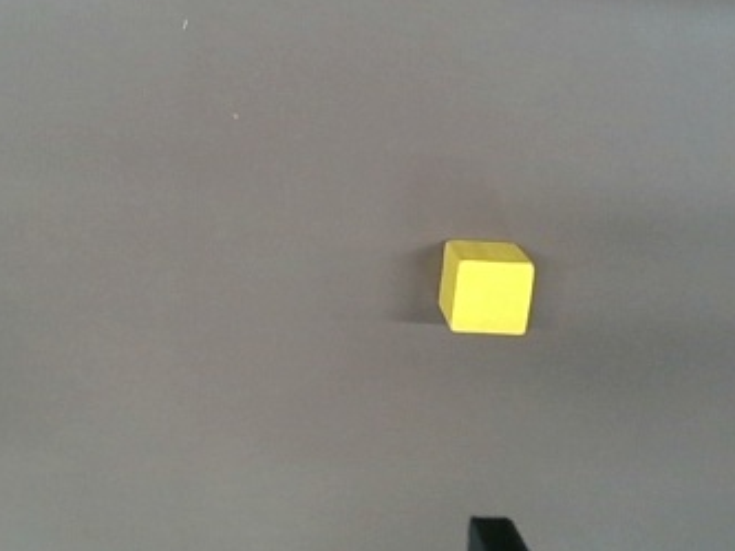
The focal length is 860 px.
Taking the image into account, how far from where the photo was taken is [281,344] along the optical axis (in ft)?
2.015

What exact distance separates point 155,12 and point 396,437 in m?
0.348

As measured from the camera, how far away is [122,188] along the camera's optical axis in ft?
1.863

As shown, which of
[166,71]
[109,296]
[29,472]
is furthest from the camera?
[29,472]

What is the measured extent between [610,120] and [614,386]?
0.196 m

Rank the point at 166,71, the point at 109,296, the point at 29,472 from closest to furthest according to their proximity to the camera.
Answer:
the point at 166,71 → the point at 109,296 → the point at 29,472

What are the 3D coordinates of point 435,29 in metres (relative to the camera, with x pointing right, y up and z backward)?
(0.044, 0.160, -0.554)

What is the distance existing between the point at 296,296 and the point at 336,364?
6.0 centimetres

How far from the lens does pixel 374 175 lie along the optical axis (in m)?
0.581

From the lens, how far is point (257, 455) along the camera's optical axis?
64.1cm

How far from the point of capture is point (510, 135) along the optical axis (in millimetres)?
581

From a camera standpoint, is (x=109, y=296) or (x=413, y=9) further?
(x=109, y=296)

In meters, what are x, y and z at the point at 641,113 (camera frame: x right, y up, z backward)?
(0.181, 0.109, -0.584)

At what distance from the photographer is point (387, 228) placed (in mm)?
594

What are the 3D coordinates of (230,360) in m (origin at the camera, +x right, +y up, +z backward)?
(-0.099, -0.061, -0.615)

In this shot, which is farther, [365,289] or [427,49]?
[365,289]

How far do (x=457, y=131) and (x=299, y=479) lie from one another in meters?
0.284

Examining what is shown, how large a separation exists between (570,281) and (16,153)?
15.47 inches

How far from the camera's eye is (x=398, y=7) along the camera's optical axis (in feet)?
1.795

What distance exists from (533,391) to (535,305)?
0.067 meters

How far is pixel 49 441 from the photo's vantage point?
62.3 centimetres

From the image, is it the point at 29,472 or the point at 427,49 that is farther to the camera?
the point at 29,472

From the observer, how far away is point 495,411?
64.5 cm
